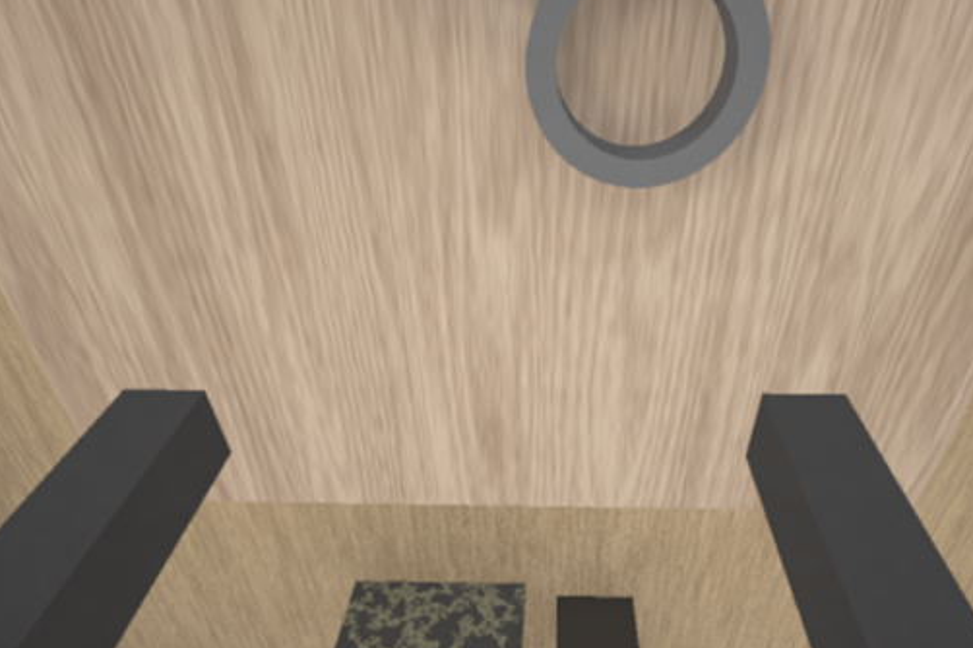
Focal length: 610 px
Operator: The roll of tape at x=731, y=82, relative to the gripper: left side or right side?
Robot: I'd say right.
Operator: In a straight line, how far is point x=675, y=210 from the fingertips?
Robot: It measures 25.1 centimetres.
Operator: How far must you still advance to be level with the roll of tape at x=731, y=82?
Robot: Approximately 21.4 centimetres.
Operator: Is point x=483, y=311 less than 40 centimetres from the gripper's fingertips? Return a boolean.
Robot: true
